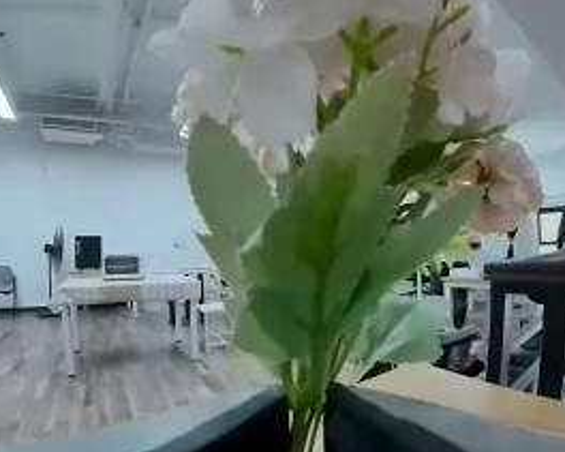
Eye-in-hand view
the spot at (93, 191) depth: 4.9 m
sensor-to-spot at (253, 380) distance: 2.4 m
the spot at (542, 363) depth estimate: 0.6 m
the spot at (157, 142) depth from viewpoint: 5.3 m
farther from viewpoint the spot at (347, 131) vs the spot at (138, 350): The spot at (138, 350)
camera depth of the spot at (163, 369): 2.6 m
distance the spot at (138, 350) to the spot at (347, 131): 3.6 m
